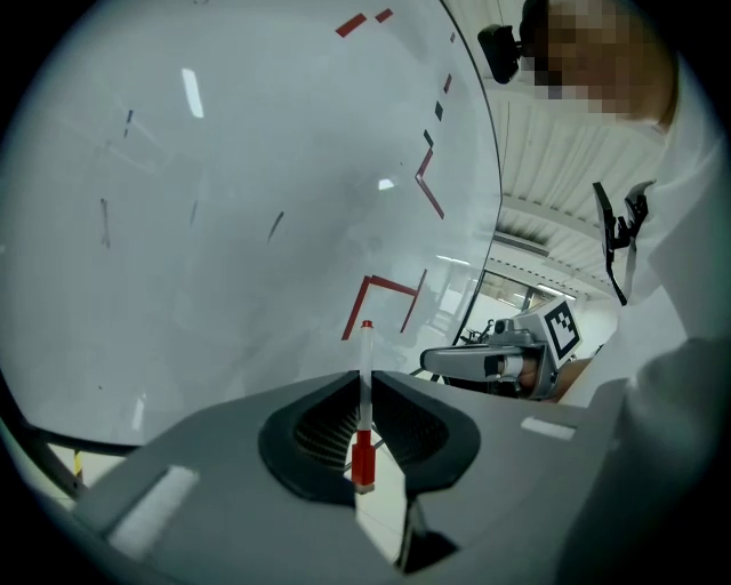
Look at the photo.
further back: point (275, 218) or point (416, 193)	point (416, 193)
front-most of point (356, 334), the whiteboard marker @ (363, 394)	the whiteboard marker @ (363, 394)
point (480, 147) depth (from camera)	13.2 inches
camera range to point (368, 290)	8.0 inches
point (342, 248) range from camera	6.1 inches
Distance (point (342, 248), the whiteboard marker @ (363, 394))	4.8 inches
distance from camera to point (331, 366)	7.9 inches
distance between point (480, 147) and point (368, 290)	20.0 inches
